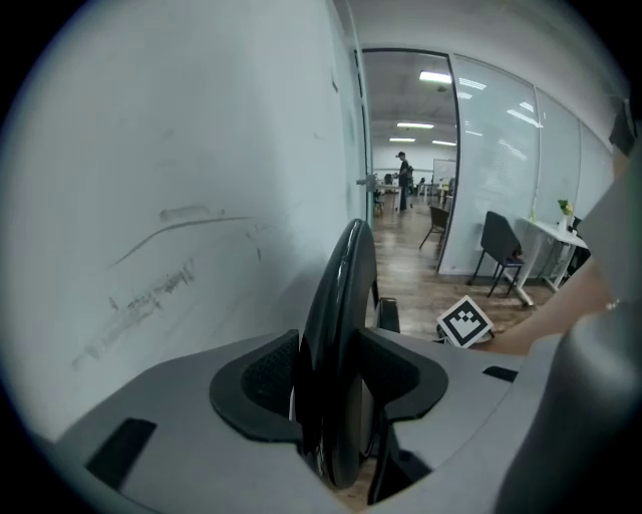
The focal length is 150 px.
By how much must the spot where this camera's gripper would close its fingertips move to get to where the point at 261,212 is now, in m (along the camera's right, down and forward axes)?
(-0.080, -0.106, 0.056)

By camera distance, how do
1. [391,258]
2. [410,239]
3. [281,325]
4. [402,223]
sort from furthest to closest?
[402,223]
[410,239]
[391,258]
[281,325]

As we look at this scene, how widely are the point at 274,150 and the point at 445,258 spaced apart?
1.96 m

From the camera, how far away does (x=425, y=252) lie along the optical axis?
2.00 metres

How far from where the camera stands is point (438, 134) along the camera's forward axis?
3.53 m

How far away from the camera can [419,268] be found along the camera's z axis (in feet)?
5.55

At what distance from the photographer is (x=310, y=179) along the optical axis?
29.1 centimetres

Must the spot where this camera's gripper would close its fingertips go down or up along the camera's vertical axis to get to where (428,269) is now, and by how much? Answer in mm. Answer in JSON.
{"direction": "down", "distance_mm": 100}

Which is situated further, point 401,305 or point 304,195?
point 401,305

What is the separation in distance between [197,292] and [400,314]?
54.83 inches

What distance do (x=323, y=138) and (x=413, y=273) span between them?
1.75m

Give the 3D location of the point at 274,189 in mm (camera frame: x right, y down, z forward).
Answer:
(-64, -89, 183)

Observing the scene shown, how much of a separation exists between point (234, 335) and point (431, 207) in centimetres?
240.0

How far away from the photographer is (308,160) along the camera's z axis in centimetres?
27.3

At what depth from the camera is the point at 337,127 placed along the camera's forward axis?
46.7 centimetres

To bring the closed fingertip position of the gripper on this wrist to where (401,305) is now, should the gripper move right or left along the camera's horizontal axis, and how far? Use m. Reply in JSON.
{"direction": "right", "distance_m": 0.704}

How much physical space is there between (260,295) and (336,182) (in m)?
0.47

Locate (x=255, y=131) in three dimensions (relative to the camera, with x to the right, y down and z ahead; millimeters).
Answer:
(-76, -142, 132)

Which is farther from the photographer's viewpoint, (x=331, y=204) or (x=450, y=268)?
(x=450, y=268)

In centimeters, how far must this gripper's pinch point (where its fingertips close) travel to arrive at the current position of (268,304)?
11.3

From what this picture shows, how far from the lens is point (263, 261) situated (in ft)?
0.58

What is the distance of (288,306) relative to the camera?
0.790ft

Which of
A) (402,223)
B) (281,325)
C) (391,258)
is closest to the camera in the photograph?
(281,325)

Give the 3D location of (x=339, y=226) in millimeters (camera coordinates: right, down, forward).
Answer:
(64, -123, 592)

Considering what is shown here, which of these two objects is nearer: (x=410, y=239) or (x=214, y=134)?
(x=214, y=134)

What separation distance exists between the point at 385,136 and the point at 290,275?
626.3 cm

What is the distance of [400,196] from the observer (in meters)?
4.22
